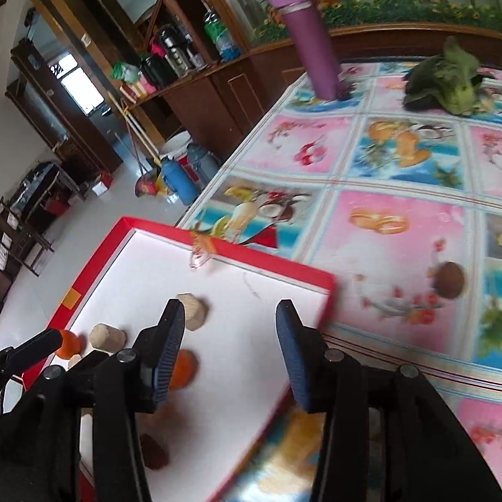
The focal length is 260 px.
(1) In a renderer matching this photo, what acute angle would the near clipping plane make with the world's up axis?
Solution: 47 degrees.
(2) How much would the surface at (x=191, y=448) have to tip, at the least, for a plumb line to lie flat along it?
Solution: 87 degrees.
